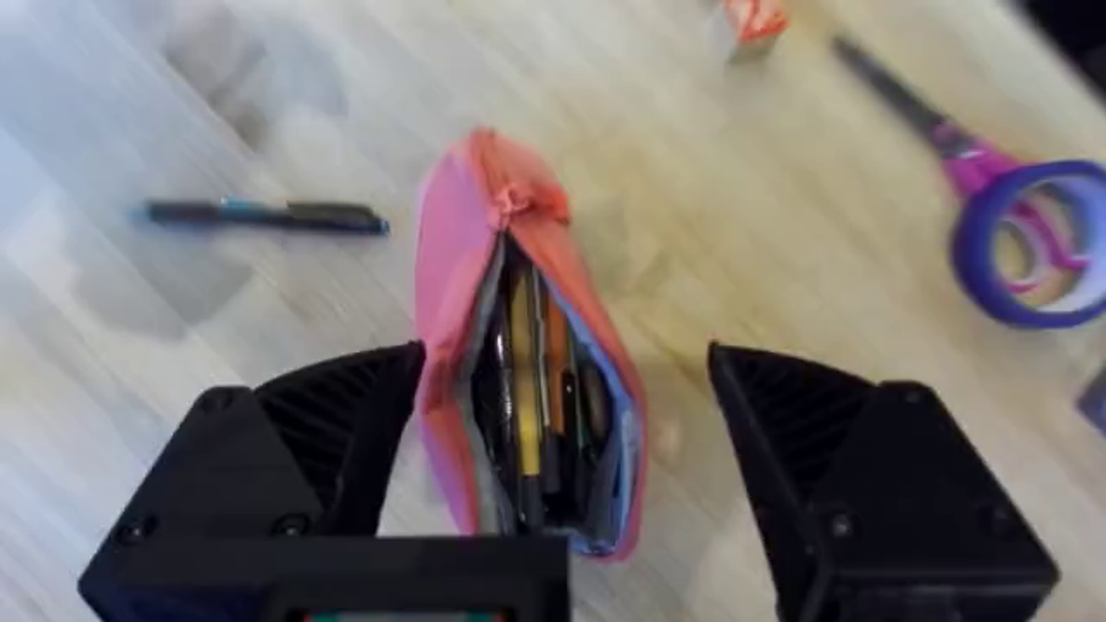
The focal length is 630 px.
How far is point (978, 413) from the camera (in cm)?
38.6
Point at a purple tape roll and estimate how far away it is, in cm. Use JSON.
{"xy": [1037, 242], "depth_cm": 38.2}
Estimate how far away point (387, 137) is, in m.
0.37
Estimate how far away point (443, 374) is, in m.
0.29
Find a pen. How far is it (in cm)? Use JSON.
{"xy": [268, 215], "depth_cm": 36.0}
